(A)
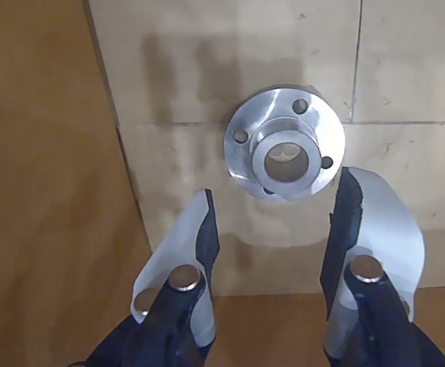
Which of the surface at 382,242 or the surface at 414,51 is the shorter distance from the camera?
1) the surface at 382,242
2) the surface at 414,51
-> 1
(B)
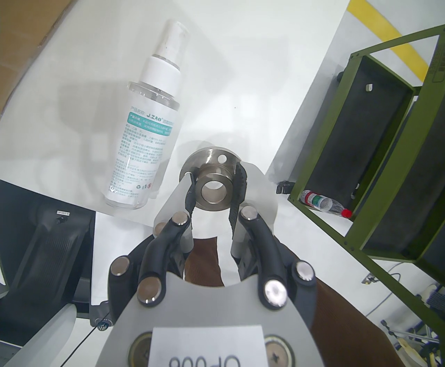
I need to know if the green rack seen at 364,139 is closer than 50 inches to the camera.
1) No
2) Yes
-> 2
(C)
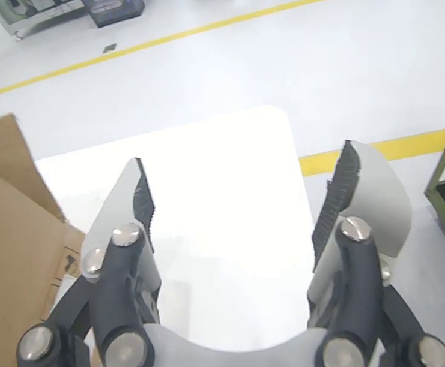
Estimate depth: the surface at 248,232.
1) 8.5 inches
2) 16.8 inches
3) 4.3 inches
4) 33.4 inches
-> 2
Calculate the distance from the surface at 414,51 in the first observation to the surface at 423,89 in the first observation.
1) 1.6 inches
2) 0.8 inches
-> 2
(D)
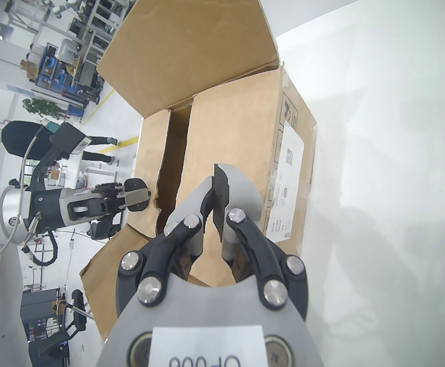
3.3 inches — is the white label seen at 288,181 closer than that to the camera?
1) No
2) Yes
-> 1
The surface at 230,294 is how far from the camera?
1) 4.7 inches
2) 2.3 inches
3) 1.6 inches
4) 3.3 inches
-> 2
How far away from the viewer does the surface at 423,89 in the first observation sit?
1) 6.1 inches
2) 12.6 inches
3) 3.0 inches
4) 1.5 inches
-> 1
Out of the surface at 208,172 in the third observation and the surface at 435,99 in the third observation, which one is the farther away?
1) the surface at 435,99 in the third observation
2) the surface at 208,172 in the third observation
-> 1
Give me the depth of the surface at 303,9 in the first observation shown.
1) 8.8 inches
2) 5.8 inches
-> 2
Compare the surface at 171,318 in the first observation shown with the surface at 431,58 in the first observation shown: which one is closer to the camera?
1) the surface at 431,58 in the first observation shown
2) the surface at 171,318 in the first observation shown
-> 2
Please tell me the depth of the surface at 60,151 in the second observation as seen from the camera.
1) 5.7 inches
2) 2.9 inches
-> 1
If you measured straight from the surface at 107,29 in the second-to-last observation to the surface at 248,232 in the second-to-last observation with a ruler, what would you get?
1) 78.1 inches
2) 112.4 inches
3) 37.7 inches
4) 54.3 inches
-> 2
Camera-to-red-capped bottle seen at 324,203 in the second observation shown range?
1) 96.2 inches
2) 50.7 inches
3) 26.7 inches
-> 3
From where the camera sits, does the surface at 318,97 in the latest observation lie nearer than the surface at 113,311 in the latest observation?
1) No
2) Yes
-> 1
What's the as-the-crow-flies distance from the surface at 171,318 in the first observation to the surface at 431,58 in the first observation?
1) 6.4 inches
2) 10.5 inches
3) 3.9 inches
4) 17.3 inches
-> 1
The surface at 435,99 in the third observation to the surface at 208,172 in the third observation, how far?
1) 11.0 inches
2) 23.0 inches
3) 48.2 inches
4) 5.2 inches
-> 3
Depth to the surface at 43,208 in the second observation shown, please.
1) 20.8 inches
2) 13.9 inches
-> 1
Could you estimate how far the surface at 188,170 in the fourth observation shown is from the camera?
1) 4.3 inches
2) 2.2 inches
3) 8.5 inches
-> 3
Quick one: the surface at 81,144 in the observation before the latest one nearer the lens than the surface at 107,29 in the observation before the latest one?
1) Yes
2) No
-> 1
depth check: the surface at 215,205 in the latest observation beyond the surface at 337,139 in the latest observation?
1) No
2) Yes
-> 1
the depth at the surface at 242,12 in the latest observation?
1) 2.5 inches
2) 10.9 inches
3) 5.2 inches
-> 3
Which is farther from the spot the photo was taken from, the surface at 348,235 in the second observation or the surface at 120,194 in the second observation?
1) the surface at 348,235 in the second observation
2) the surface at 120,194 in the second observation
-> 1
